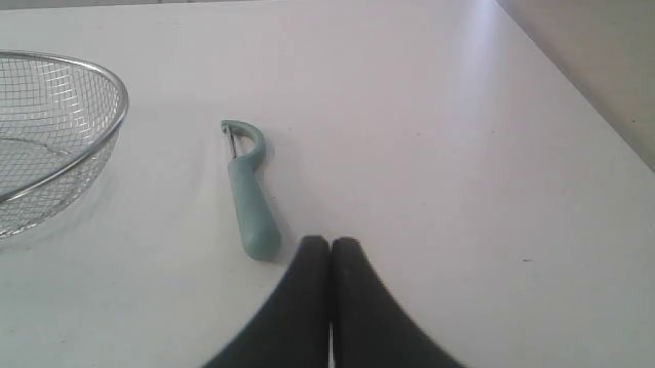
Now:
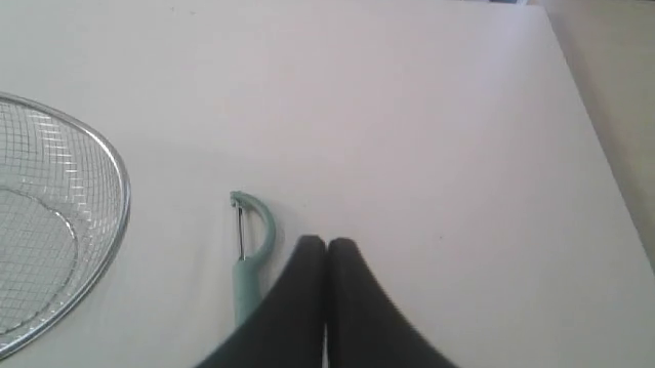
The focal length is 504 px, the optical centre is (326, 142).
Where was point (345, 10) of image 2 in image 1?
[317, 9]
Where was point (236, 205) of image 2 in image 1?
[227, 129]
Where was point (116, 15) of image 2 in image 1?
[112, 28]
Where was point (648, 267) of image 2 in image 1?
[616, 137]
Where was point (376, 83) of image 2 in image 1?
[349, 48]
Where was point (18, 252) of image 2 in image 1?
[20, 178]
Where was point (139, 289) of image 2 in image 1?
[138, 191]
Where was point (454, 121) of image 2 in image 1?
[423, 65]
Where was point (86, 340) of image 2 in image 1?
[86, 229]
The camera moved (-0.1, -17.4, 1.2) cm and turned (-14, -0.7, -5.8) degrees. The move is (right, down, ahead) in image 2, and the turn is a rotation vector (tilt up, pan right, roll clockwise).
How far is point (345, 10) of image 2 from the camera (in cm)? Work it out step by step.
In image 1: (317, 9)
Lens distortion: small
With the camera's turn undone = (317, 9) rotated by (14, 0.7, 5.8) degrees = (344, -135)
Parallax in y = -135 - 10 = -145 px
Pixels from centre = -135 - 142 = -277 px
Depth = (focal length · move down - pixels from centre · move ahead) / parallax = (504 · (-17.4) - (-277) · 1.2) / (-145) = (-8769.6 - (-332.4)) / (-145) = -8437.2 / (-145) = 58.2 cm
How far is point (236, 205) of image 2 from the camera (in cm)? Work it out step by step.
In image 1: (227, 129)
Lens distortion: small
With the camera's turn undone = (227, 129) rotated by (14, 0.7, 5.8) degrees = (238, -7)
Parallax in y = -7 - 205 = -212 px
Pixels from centre = -7 - 142 = -149 px
Depth = (focal length · move down - pixels from centre · move ahead) / parallax = (504 · (-17.4) - (-149) · 1.2) / (-212) = (-8769.6 - (-178.8)) / (-212) = -8590.8 / (-212) = 40.5 cm
